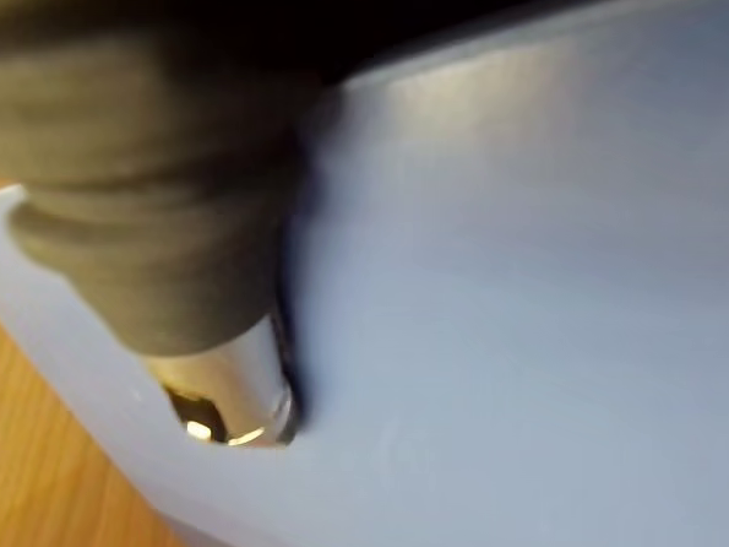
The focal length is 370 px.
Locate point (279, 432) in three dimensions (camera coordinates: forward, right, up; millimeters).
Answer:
(163, -38, -71)

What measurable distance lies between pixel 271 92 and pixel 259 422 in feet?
0.415

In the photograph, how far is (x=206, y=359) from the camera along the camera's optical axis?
0.125m

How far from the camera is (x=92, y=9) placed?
0.060 meters

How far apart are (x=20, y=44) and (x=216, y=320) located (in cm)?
7.7

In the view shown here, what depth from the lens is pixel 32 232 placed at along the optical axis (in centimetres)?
9.6

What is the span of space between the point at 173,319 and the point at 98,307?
0.068 feet

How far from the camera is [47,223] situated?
10.0 centimetres

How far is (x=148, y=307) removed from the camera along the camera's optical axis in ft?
0.354

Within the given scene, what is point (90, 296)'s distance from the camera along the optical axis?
0.347ft

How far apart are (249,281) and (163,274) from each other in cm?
2.3

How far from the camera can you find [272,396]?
15.1cm

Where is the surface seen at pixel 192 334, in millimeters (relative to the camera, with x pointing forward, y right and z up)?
(117, -54, -19)

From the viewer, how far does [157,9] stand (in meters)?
0.081

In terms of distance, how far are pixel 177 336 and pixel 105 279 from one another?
2.7 cm

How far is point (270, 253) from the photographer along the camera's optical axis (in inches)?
4.64

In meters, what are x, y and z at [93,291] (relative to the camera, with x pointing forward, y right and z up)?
(0.103, -0.076, -0.005)
